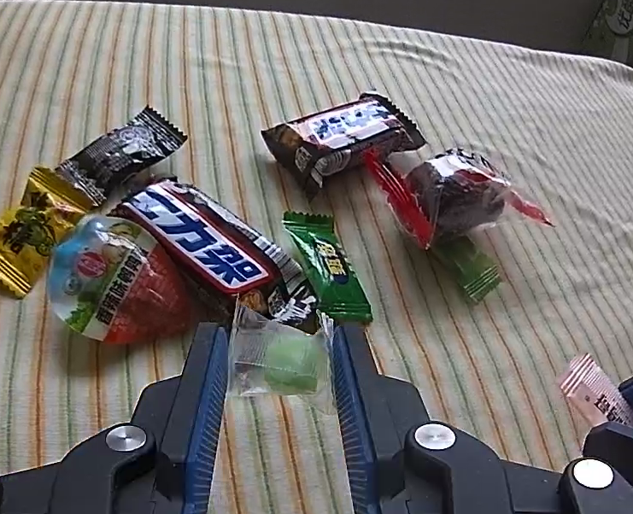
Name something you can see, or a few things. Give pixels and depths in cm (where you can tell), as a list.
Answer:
- striped bed (460,114): 29.2 cm
- clear-wrapped green candy (290,361)

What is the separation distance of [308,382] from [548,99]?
308 millimetres

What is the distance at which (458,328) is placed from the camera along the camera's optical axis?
0.20 metres

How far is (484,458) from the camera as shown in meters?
0.08

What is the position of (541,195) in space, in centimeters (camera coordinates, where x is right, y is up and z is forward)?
(12.3, 3.1, 26.8)

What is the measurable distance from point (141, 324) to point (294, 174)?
9.7 cm

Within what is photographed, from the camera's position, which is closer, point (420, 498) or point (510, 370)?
point (420, 498)

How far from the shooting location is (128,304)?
15.5cm

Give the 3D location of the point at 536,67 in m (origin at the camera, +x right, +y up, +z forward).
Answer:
(0.175, 0.143, 0.366)

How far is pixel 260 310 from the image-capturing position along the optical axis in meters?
0.17

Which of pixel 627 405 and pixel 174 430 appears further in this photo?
pixel 627 405

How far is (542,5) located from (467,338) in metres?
0.81

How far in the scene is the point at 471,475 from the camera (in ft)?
0.24

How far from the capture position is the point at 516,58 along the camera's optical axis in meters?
0.36

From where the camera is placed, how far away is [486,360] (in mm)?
193

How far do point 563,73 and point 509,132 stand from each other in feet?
0.45

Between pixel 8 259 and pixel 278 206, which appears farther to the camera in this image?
pixel 278 206

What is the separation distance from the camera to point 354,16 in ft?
2.38
